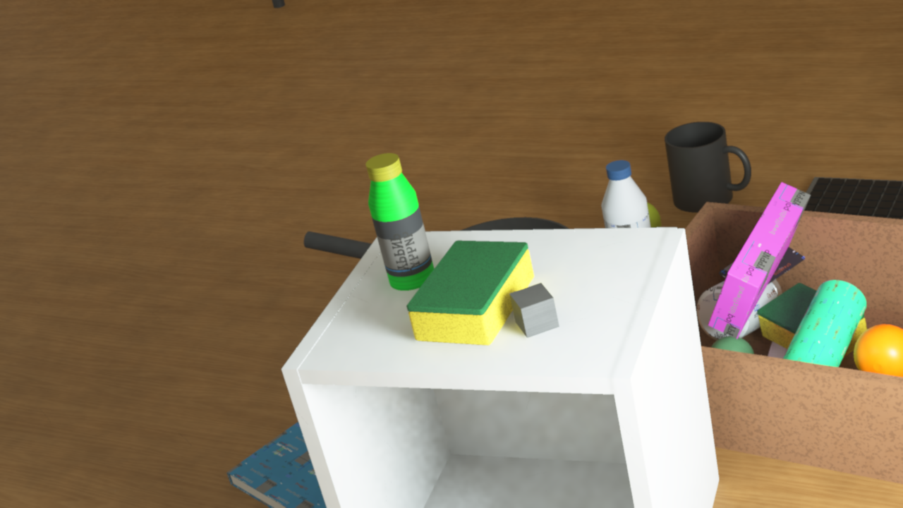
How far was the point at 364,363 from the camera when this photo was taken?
1.105 meters

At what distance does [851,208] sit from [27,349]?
1.163 m

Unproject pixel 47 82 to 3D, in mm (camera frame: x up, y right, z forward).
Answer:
(388, -916, 2954)

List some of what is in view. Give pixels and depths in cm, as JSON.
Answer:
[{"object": "block", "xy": [534, 310], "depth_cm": 107.6}, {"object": "can", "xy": [828, 324], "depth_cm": 133.9}]

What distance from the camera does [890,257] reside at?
1.479 m

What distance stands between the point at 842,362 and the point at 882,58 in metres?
0.856

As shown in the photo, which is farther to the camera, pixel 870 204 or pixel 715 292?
pixel 870 204

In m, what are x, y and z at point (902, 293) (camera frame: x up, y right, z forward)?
(-0.045, 0.518, 1.495)

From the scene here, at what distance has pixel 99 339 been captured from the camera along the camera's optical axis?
73.12 inches

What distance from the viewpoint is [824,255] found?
5.003 feet

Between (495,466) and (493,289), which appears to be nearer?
(493,289)

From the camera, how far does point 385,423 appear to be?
4.199ft

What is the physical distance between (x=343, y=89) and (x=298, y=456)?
3.869ft

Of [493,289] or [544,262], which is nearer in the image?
[493,289]

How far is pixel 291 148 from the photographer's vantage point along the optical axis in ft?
7.622

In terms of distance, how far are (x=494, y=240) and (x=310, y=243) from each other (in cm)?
48.7

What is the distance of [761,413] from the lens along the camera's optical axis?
1317 mm

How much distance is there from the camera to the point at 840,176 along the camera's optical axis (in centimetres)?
182.4
